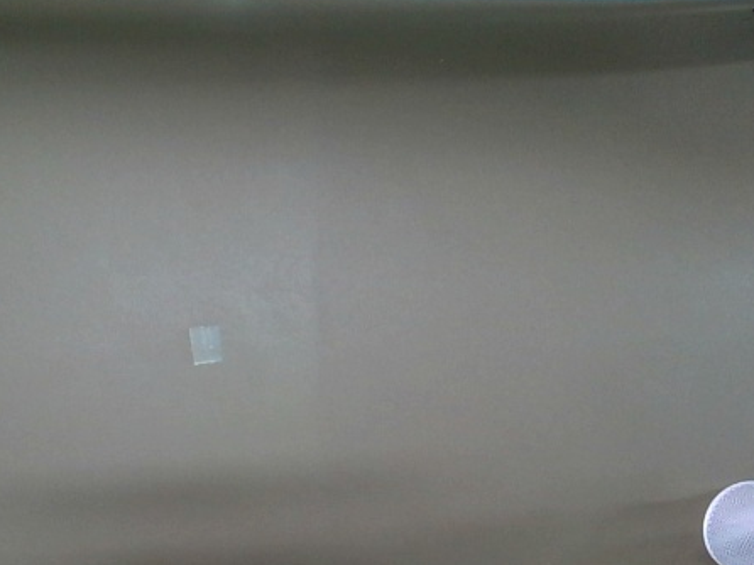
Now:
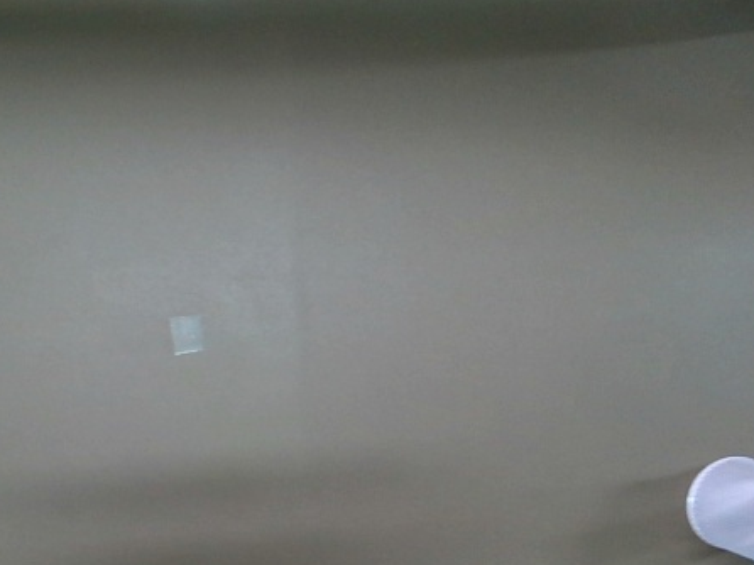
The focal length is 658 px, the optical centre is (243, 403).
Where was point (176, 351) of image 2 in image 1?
[195, 360]
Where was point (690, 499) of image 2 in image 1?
[706, 523]
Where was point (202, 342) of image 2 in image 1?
[221, 353]
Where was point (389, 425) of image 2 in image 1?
[406, 441]
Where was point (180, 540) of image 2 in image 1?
[193, 551]
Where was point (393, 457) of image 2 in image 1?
[409, 473]
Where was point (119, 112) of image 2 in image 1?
[144, 121]
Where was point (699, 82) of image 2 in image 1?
[722, 106]
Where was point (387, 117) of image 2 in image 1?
[412, 133]
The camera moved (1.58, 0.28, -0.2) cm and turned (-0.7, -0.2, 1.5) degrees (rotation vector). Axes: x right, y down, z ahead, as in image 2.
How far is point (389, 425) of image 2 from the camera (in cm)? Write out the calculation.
Match in image 1: (406, 441)
Lens distortion: small
Corrected for the turn = (406, 441) rotated by (0.7, 0.2, -1.5) degrees = (409, 429)
Shift in x = 409 - 389 = 20 px
Pixels from centre = 409 - 243 = 166 px
Depth = (focal length * move right - pixels from centre * move ahead) / shift = (658 * 1.58 - 166 * (-0.2)) / 20 = (1039.64 - (-33.2)) / 20 = 1072.84 / 20 = 53.6 cm
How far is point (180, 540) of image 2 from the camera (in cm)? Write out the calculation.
Match in image 1: (193, 551)
Lens distortion: small
Corrected for the turn = (193, 551) rotated by (0.7, 0.2, -1.5) degrees = (199, 544)
Shift in x = 199 - 180 = 19 px
Pixels from centre = 199 - 243 = -44 px
Depth = (focal length * move right - pixels from centre * move ahead) / shift = (658 * 1.58 - (-44) * (-0.2)) / 19 = (1039.64 - 8.8) / 19 = 1030.84 / 19 = 54.3 cm
